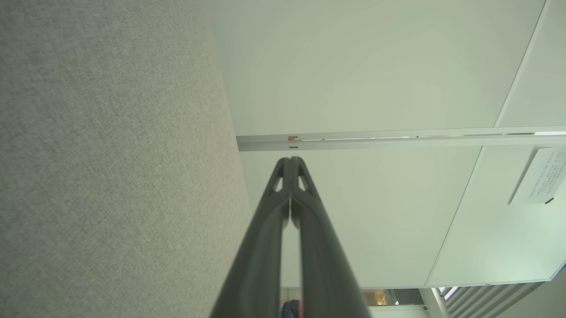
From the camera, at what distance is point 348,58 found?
2.132ft

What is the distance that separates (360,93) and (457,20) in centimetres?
32.5

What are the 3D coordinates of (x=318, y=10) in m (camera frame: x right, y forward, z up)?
(0.101, 0.603, 0.408)

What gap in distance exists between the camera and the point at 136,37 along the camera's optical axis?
0.629 feet

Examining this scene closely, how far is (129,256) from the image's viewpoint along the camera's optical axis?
184 millimetres

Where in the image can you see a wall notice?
(540, 176)

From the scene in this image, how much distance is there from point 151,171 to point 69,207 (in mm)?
75

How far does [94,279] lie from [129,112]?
0.135m

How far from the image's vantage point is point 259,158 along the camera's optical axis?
0.830 meters

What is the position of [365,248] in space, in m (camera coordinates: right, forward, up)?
(0.376, 0.974, -0.441)

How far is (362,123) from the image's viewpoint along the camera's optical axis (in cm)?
73.8

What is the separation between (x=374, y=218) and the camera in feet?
2.948

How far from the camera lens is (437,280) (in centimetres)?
103.0

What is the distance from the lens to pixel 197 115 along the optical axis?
0.300 m

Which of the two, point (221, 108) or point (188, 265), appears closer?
point (188, 265)

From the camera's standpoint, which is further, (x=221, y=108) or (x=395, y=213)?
(x=395, y=213)

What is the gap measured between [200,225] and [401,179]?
0.762 m
